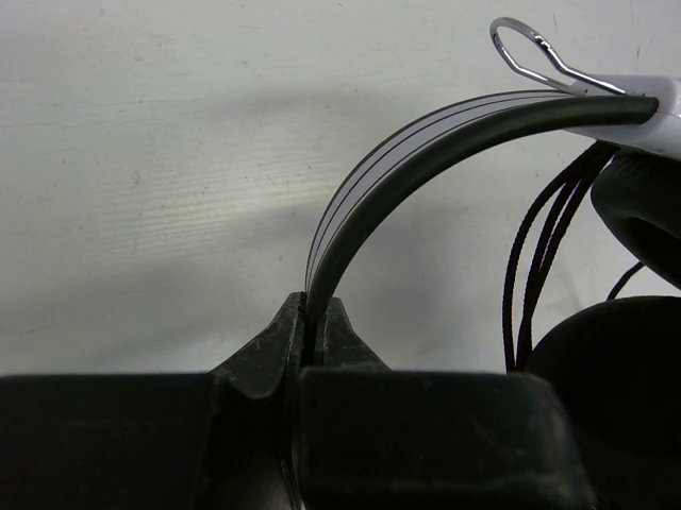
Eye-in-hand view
**Can you tell how far the headphones at x=426, y=143 is from the camera?**
roughly 11 centimetres

**At what distance from the camera does the surface at x=510, y=225 appear?**
roughly 32 centimetres

**Work out which of the surface at x=655, y=216 and the surface at x=596, y=325 is closer to the camera.**
the surface at x=655, y=216

